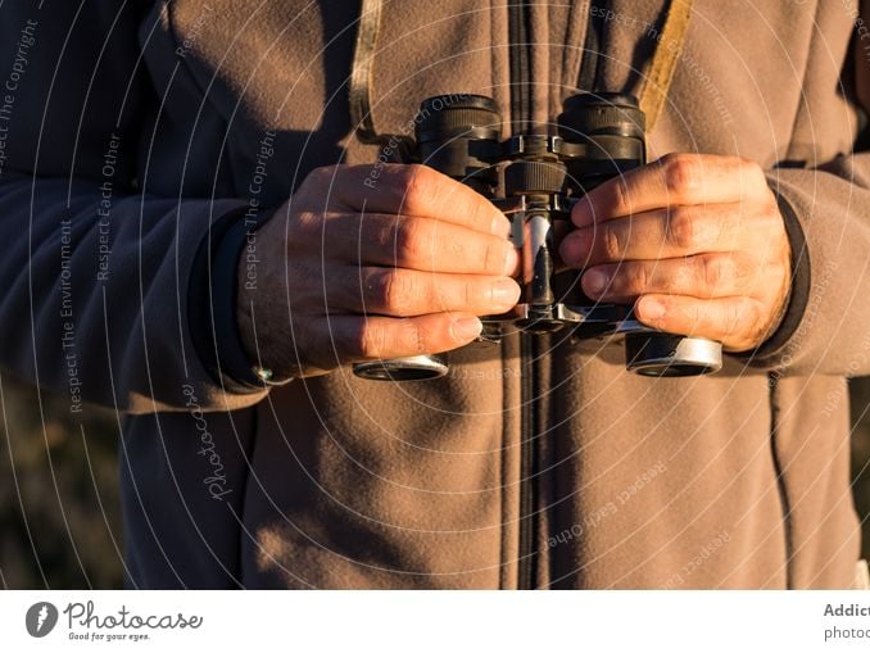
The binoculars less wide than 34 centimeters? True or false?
True
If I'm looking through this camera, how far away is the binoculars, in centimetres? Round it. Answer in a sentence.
The binoculars is at a depth of 69 centimeters.
